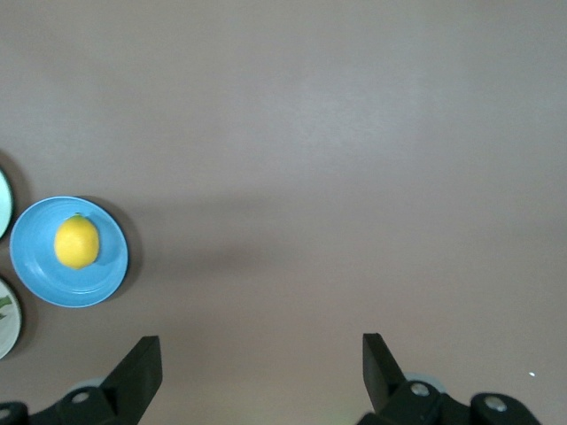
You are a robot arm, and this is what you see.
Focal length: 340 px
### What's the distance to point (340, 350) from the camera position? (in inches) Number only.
25.3

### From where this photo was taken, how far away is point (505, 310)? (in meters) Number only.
0.630

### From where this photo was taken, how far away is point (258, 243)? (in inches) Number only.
23.8

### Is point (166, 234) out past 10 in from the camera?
Yes.

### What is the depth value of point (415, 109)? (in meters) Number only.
0.566

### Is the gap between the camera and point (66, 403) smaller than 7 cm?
No.

